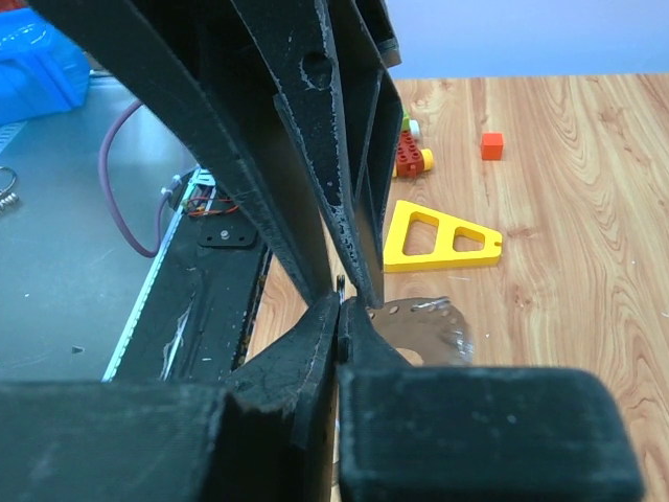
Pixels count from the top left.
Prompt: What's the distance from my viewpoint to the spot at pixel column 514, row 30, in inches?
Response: Approximately 26.8in

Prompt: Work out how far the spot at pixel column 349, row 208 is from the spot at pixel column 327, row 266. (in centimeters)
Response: Approximately 2.5cm

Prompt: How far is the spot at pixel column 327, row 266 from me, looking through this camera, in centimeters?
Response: Approximately 15.3cm

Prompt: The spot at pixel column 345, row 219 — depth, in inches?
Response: Approximately 5.3in

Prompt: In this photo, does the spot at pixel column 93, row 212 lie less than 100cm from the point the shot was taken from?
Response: Yes

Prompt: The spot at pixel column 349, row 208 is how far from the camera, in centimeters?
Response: Approximately 13.8cm

